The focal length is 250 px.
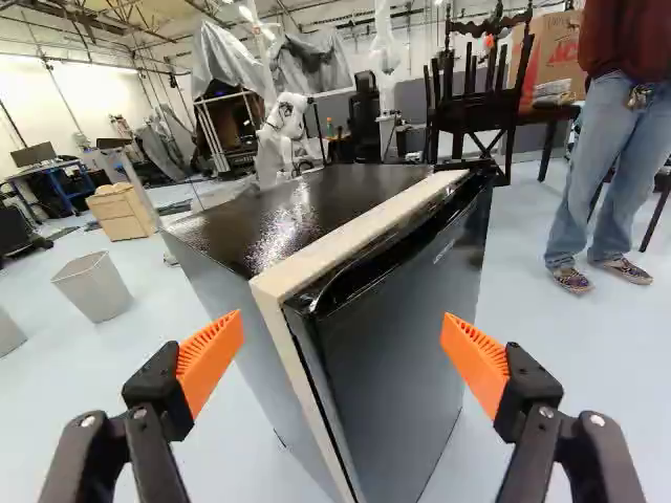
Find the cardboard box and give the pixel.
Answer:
(540,34)

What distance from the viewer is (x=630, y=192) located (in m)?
1.134

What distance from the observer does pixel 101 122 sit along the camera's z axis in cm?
583.4

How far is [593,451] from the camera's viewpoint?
8.7cm

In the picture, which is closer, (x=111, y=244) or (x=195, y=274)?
(x=195, y=274)

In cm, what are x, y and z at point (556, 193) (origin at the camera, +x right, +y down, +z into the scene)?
(194.8, -65.9, 230.8)

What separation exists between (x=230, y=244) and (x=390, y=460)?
42.1cm

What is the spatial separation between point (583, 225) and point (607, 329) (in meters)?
0.503

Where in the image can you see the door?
(398, 356)

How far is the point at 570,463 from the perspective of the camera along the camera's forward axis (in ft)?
0.327

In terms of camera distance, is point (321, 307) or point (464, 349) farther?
point (321, 307)

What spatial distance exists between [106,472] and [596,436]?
190mm

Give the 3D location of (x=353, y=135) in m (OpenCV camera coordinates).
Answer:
(0.062, -1.313, 2.547)

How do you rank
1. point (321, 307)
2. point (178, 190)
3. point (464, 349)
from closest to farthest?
point (464, 349) → point (321, 307) → point (178, 190)

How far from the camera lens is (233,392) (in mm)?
1008

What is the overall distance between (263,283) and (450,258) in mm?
275

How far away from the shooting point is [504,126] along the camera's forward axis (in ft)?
5.696

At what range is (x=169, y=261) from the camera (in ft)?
7.074

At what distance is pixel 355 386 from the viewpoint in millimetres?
270
